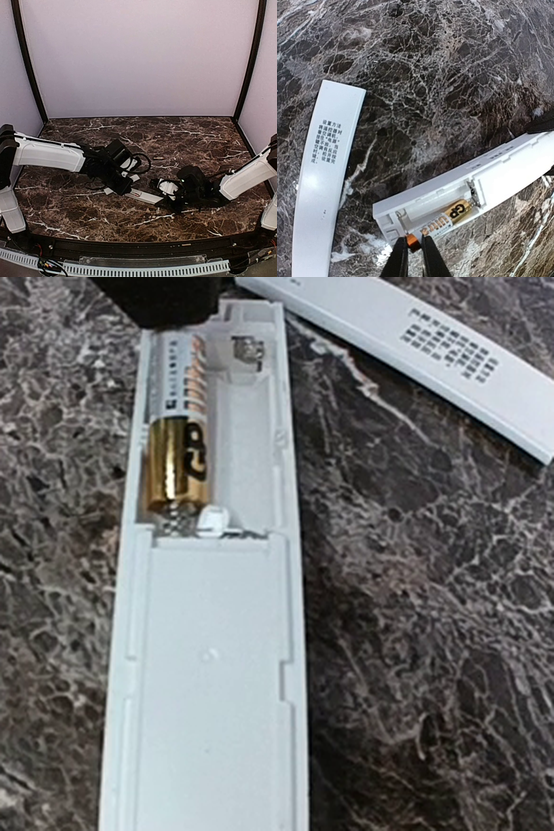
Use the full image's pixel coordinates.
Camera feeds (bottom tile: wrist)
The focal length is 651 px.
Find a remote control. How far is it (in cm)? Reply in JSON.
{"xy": [200, 725], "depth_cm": 9.0}
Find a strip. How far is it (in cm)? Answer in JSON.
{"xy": [412, 336], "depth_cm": 14.8}
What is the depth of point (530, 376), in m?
0.145
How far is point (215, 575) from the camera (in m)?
0.099
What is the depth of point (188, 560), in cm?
10.0
